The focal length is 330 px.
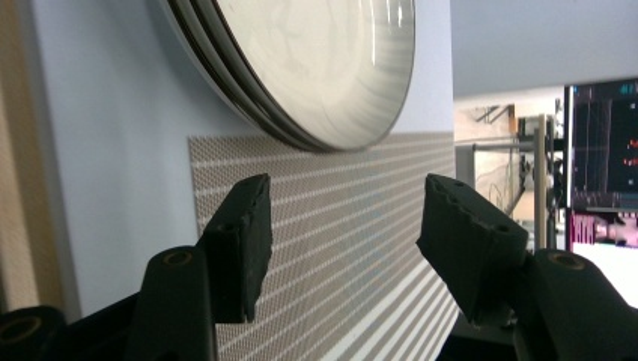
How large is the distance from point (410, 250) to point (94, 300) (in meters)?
0.30

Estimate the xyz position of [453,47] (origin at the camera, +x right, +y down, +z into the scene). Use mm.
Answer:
(723, -705, 1734)

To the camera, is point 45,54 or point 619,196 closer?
point 45,54

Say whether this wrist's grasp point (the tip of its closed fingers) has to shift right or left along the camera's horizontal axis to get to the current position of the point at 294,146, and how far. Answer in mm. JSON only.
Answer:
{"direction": "left", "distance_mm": 20}

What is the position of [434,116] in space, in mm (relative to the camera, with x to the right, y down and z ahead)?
(150, -81, 421)

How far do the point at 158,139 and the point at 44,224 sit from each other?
4.8cm

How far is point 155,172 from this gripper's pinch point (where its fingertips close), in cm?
7.7

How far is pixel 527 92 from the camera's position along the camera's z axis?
1.68 m

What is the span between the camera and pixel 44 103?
4.02 inches

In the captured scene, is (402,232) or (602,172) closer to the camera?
(402,232)

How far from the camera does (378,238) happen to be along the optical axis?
0.962 feet

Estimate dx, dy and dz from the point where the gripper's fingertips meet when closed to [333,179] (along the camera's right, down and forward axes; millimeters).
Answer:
(2, -6, 122)

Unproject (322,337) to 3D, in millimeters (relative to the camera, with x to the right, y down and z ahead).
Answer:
(3, 110, 225)

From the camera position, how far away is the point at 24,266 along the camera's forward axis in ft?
0.33

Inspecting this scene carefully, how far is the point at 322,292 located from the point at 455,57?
1.84 meters

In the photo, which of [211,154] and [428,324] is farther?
[428,324]

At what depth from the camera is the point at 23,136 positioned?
98 mm

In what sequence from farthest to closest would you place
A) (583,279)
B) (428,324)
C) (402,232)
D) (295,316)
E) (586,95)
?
(586,95)
(428,324)
(402,232)
(295,316)
(583,279)

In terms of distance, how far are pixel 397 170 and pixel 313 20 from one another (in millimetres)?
178

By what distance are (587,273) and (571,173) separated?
206.3 centimetres

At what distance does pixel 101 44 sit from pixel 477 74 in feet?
6.30

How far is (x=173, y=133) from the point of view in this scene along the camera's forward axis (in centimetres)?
13.7

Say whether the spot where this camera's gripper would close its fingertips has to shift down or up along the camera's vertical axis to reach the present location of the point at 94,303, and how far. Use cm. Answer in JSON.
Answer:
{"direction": "down", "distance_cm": 3.7}

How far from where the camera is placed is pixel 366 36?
0.751 feet

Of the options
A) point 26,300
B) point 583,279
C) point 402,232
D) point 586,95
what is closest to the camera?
point 583,279

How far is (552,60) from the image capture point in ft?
5.04

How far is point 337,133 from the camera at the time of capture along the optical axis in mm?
188
